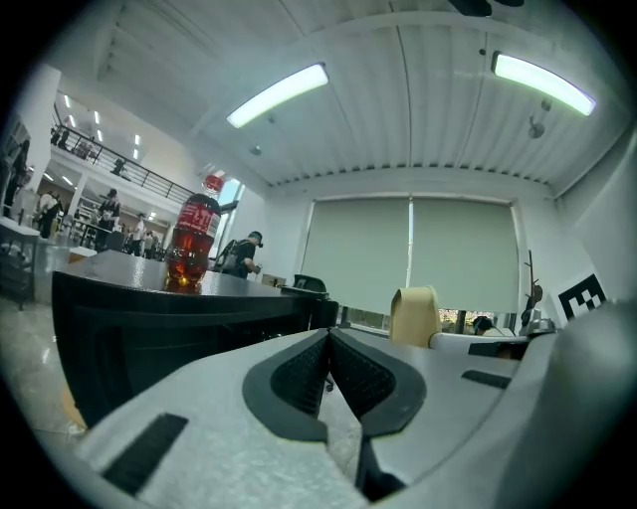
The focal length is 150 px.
<question>How far back from the red drink bottle @ (192, 242) is the surface at (292, 252) along the optical axis?
1: 8 feet
2: 13 feet</question>
<answer>1</answer>
<question>the depth at the surface at (325, 263)?
1: 14 feet
2: 24 feet
3: 41 feet
4: 8 feet</question>
<answer>4</answer>
<question>Work out how far the surface at (292, 252) is from the surface at (325, 263).
1: 3 feet
2: 2 feet</question>
<answer>2</answer>
<question>How far is the surface at (341, 166) from me, looking through this camera?
1: 12 feet
2: 7 feet
3: 4 feet</question>
<answer>2</answer>
